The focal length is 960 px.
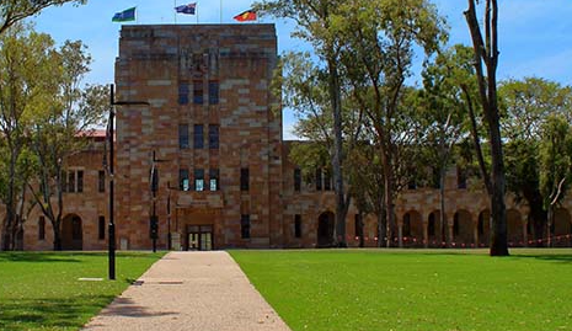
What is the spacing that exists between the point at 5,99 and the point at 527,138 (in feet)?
120

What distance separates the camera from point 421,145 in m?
63.5

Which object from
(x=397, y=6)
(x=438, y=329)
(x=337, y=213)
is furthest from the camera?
(x=337, y=213)

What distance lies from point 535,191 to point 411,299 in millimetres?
57636

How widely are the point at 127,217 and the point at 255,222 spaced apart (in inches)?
392

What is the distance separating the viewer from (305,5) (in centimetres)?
5112

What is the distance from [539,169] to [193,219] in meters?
25.9

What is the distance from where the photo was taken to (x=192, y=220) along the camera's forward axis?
75.1 meters

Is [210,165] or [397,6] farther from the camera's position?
[210,165]

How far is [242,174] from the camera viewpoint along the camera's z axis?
248ft

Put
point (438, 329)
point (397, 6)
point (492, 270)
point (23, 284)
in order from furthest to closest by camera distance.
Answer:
point (397, 6) > point (492, 270) > point (23, 284) > point (438, 329)

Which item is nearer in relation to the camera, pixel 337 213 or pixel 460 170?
pixel 337 213

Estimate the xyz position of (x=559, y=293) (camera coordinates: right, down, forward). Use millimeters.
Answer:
(5008, 2344, 18496)

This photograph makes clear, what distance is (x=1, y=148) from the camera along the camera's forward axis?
202ft

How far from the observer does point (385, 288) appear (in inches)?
794

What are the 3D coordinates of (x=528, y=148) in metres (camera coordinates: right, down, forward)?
(16.81, -1.25, 69.13)

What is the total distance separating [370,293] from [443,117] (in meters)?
41.6

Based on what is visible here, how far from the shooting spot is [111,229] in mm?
23734

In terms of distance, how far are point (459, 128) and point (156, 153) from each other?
2440cm

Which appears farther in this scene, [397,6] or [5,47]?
[5,47]

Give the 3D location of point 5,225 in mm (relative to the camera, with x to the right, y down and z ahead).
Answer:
(-18107, 3940, 61142)

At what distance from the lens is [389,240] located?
54.7 meters

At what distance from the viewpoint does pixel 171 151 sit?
246ft
